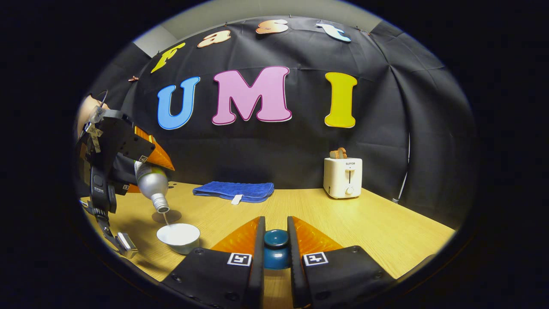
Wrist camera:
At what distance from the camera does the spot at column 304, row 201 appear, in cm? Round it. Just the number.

50

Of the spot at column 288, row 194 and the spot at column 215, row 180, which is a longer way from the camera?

spot at column 215, row 180

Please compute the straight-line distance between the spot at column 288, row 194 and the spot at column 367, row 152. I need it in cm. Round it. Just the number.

44

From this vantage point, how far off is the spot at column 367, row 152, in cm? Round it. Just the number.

55

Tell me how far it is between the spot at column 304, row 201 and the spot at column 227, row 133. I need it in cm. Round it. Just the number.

48

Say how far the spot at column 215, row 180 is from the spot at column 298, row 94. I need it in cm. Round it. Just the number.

65

